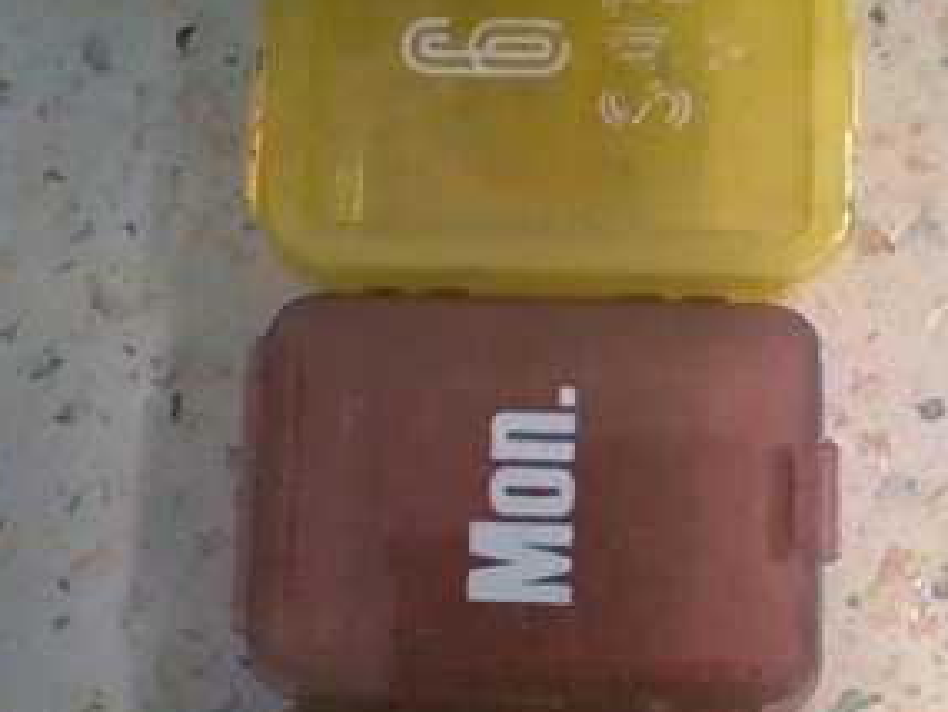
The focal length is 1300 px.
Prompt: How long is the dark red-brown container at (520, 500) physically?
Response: about 40 millimeters

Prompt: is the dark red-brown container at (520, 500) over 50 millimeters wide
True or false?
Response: false

